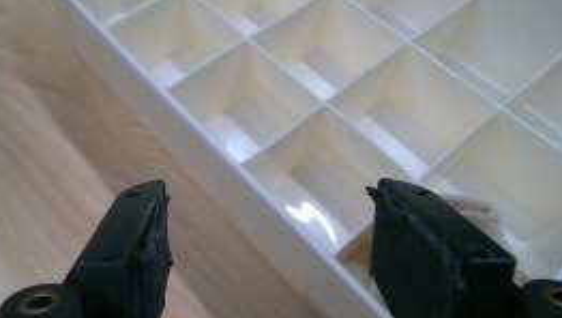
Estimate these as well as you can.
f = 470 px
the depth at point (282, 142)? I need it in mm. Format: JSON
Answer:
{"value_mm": 225}
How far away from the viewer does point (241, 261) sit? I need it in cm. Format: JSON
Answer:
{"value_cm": 23.6}
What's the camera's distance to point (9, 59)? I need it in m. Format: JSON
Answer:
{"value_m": 0.296}
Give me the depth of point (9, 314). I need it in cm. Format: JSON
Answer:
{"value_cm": 5.9}
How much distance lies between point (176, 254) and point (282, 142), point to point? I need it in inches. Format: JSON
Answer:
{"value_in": 3.1}
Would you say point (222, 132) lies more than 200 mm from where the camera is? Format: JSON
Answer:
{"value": true}
